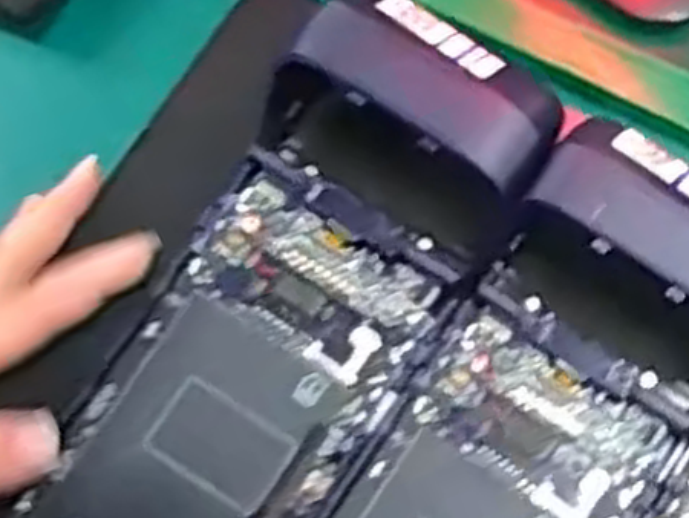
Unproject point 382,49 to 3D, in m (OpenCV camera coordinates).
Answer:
(0.011, -0.060, 0.347)

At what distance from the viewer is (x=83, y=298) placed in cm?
35.4

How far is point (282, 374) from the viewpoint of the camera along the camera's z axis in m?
0.36

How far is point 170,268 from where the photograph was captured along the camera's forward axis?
1.225 ft

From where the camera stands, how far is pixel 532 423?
13.77 inches

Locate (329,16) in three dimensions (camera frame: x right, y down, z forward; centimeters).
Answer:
(-0.4, -7.0, 35.0)

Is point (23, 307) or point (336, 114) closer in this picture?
point (23, 307)

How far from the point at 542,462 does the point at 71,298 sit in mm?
145

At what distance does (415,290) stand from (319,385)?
0.04 metres

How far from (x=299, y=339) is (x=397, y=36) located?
0.10 m

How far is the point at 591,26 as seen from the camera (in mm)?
391

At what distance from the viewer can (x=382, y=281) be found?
14.40 inches

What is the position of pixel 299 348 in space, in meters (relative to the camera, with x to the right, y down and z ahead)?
(-0.013, 0.028, 0.364)

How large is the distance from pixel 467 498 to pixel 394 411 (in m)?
0.04

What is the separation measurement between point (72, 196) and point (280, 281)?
0.07 metres

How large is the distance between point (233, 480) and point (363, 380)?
49 mm

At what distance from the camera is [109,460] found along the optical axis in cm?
36.4

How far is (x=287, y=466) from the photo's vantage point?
0.36 meters

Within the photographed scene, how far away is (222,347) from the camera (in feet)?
1.20
